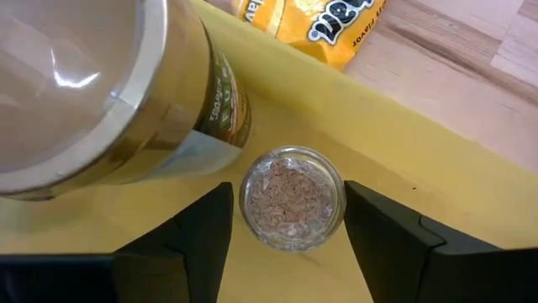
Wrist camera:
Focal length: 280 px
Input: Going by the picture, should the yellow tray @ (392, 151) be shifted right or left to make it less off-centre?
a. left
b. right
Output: a.
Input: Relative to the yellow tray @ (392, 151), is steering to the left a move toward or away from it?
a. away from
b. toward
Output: a.
